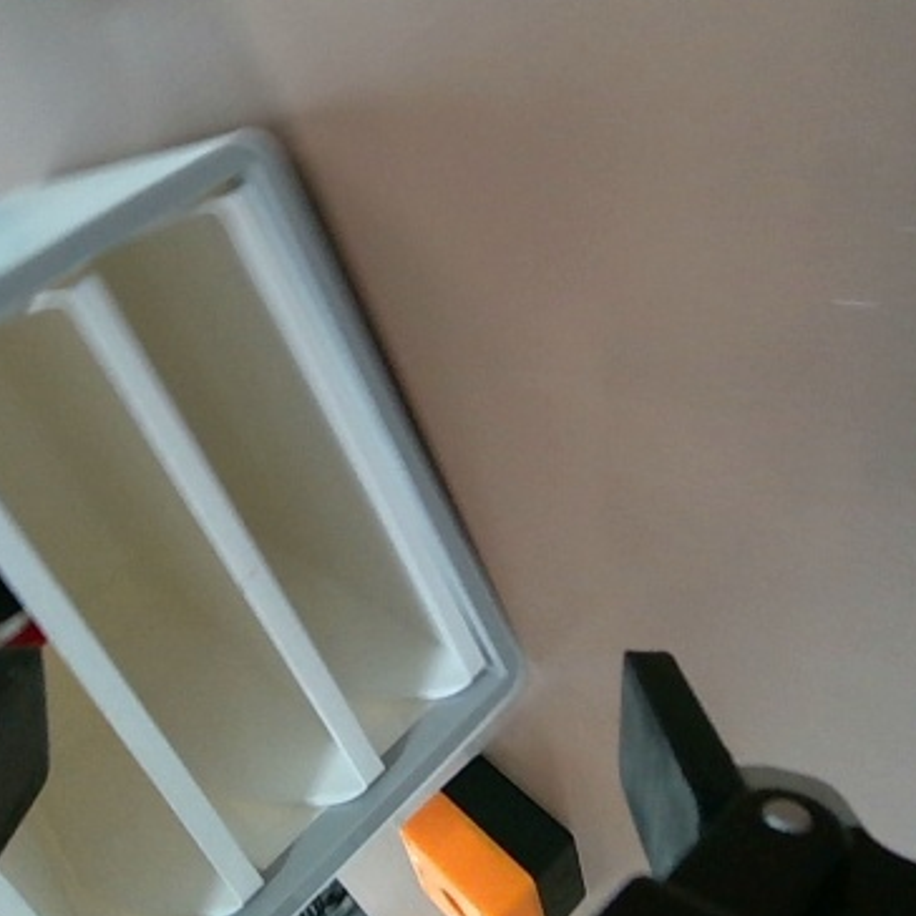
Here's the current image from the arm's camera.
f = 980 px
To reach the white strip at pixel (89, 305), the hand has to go left.
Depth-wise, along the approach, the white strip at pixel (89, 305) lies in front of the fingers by 17.0 centimetres.
